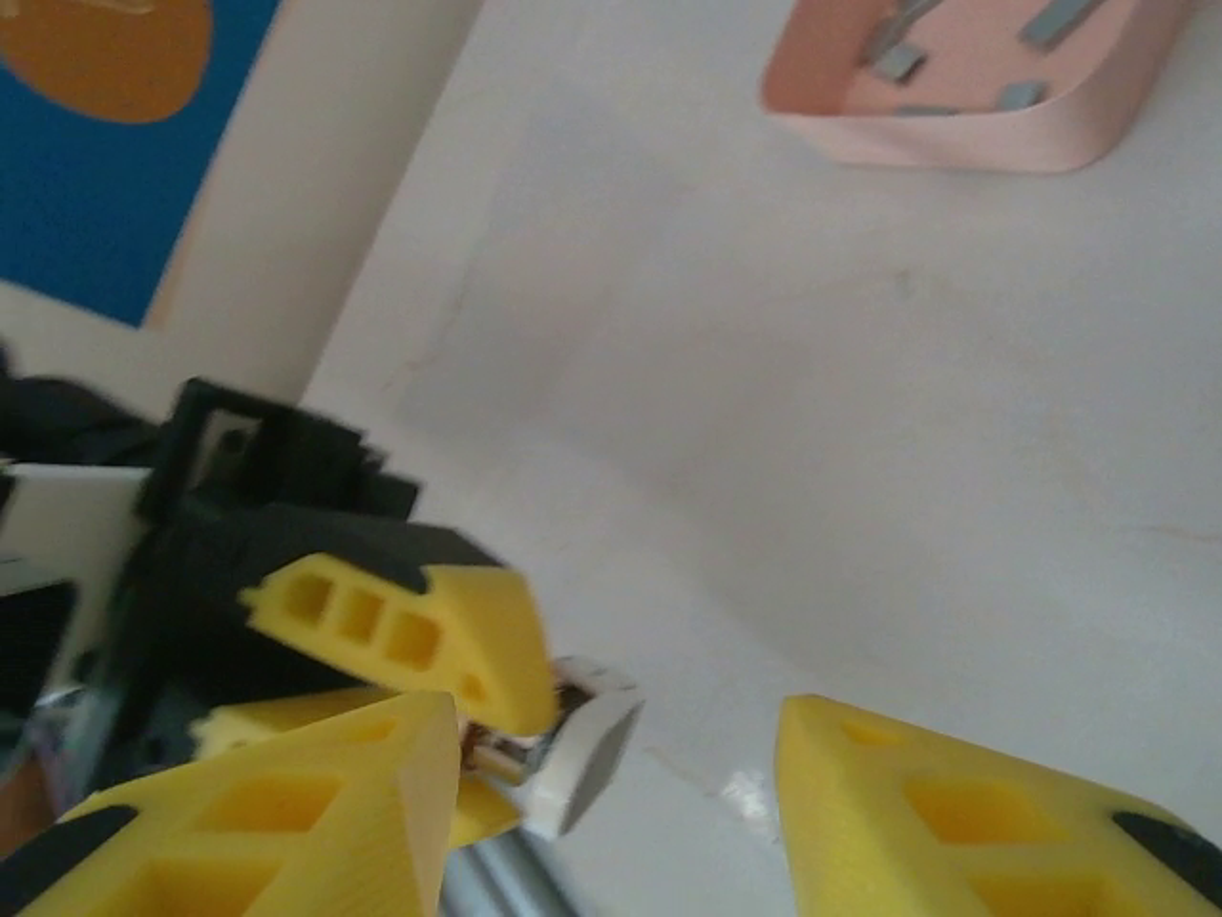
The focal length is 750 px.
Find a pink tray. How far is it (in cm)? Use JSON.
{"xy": [1100, 71], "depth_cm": 20.6}
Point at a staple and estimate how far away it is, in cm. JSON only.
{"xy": [1045, 39], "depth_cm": 25.8}
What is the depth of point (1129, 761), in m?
0.190
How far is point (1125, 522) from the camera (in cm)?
20.6
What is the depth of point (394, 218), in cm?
64.9
